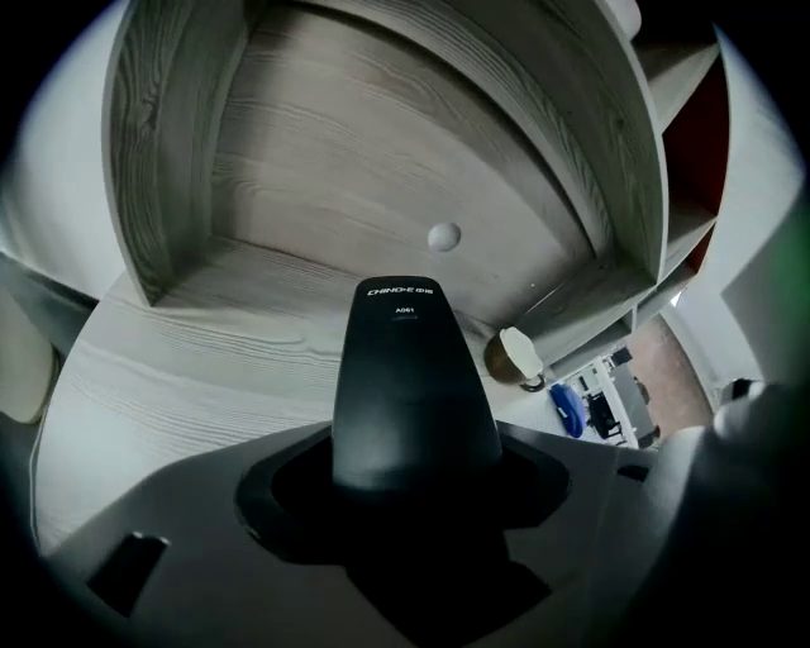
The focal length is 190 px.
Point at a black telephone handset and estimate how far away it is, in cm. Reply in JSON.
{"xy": [411, 379], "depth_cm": 9.7}
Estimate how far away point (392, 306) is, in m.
0.118
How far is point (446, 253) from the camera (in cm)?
27.5
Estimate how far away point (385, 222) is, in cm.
22.2
